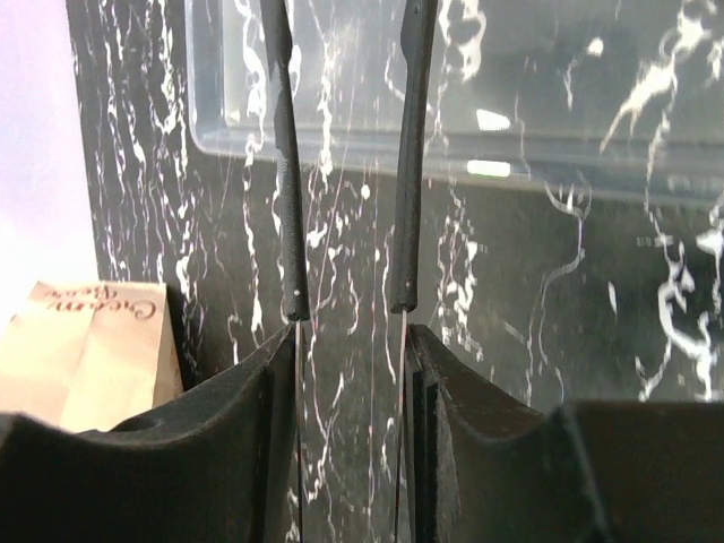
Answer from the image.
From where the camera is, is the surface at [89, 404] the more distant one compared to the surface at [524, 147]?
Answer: Yes.
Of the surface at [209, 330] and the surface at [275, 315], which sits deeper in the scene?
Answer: The surface at [209, 330].
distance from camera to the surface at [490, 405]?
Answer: 8.2 cm.
